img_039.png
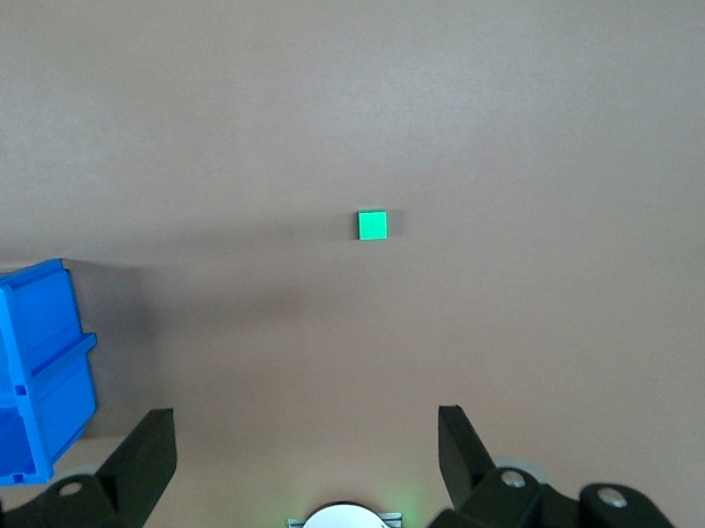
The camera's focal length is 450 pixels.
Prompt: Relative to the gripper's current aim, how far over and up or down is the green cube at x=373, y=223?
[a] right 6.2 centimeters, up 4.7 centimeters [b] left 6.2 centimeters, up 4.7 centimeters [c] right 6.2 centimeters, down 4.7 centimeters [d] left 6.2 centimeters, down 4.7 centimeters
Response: [a]

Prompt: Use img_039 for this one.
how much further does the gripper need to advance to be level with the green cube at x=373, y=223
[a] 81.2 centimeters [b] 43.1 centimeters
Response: [b]

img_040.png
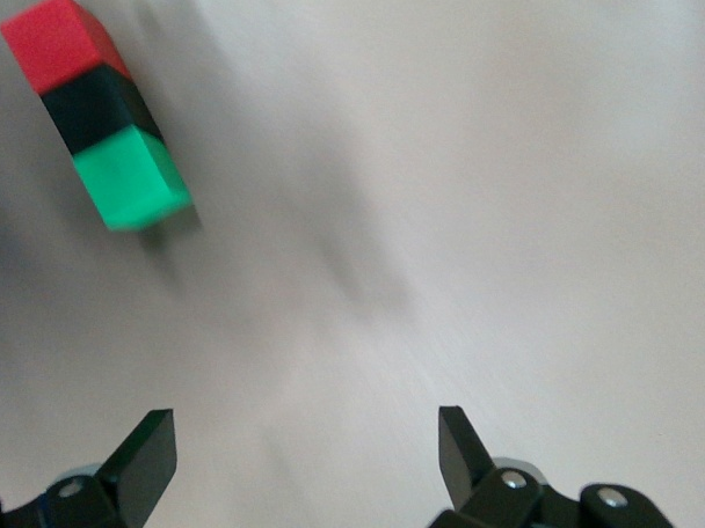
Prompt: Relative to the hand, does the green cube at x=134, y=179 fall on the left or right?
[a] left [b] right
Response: [a]

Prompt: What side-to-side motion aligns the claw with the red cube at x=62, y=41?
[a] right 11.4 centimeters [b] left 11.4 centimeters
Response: [b]

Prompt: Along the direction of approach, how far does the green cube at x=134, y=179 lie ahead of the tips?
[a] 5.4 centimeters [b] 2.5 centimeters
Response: [a]

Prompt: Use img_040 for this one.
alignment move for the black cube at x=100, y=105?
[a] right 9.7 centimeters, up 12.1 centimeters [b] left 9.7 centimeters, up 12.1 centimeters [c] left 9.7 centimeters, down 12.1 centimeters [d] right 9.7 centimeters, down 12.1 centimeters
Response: [b]

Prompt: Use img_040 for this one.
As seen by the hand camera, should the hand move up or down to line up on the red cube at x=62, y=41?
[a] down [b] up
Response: [b]

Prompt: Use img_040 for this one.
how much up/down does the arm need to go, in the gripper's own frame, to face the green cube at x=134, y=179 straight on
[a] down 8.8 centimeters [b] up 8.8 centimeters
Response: [b]

